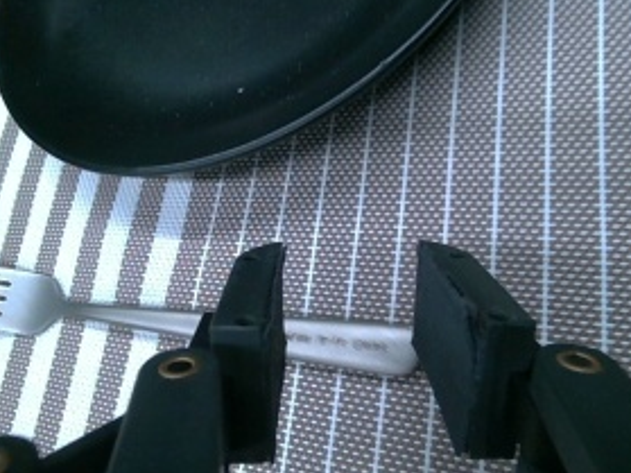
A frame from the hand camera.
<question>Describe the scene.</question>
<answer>Two black gripper fingers are positioned around the handle of a metal utensil lying on a woven surface. Part of a dark, rounded dish is visible nearby. The surface is patterned with light stripes on a greyish-brown background.</answer>
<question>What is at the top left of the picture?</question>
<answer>It is a black plate or shallow dish, partly out of view.</answer>
<question>distance camera the point at <229, 157>
I need it in mm.</question>
<answer>~136 millimetres</answer>
<question>Of the two, the point at <333, 451> and the point at <170, 59>, which one is farther back?</question>
<answer>the point at <170, 59></answer>
<question>Which is nearest the camera out of the point at <503, 410> and the fork at <3, 297>?</question>
<answer>the point at <503, 410></answer>
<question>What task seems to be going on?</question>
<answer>Picking up a fork.</answer>
